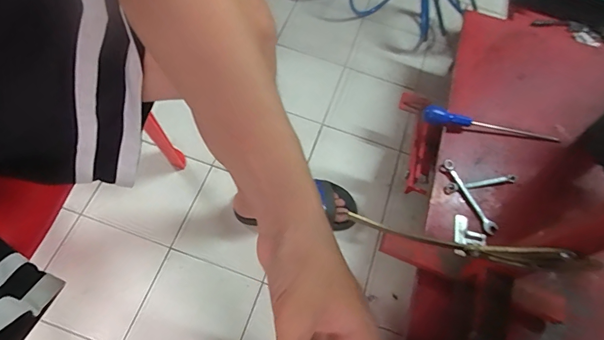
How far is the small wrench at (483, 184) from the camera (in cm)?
69.6
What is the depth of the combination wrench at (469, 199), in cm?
67.9
